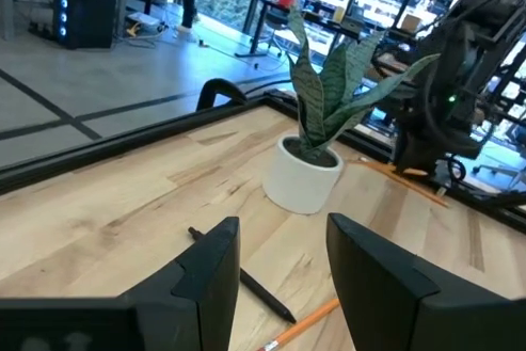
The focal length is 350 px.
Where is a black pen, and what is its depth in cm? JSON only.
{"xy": [259, 290], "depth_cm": 33.5}
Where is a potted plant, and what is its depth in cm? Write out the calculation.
Position in the image: (300, 181)
Edges: (316, 211), (361, 41)
Apparent span = √((361 - 316)² + (211 - 41)²) = 176 px
Physical span ≈ 22.8 cm
Depth = focal length × physical span / apparent span = 350 × 22.8 / 176 = 45.3 cm
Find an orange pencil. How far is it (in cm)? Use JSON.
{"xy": [302, 325], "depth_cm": 31.8}
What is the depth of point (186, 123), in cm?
58.5
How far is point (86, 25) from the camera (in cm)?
322.9
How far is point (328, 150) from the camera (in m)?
0.50
